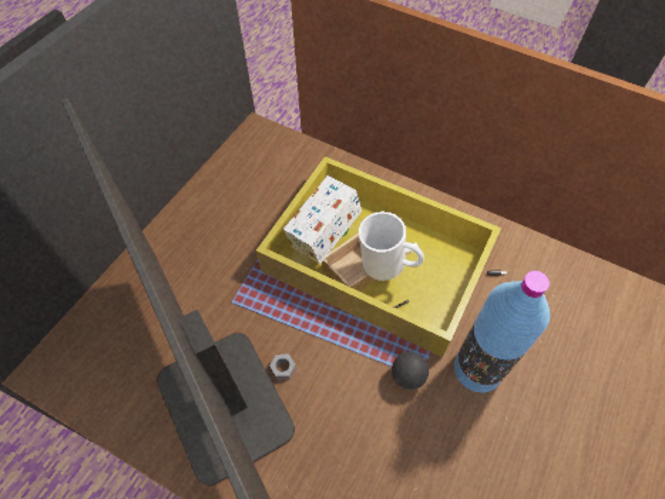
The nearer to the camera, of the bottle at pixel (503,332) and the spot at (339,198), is the bottle at pixel (503,332).
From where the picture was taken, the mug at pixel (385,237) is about 95.5 cm away.
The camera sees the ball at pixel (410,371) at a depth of 83.3 cm.
